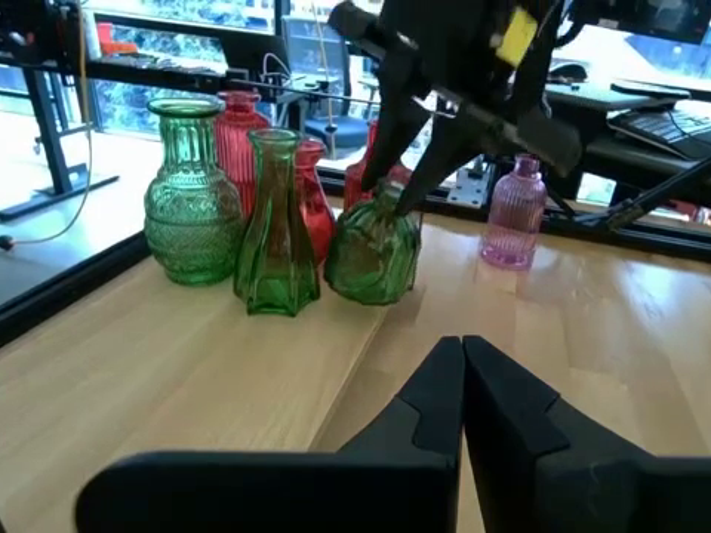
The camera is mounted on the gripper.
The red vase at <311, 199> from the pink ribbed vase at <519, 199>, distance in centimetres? approximately 23.7 cm
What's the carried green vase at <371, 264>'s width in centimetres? approximately 6.6 cm
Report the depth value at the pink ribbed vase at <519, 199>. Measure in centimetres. approximately 52.8 cm
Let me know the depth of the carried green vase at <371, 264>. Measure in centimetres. approximately 34.4 cm
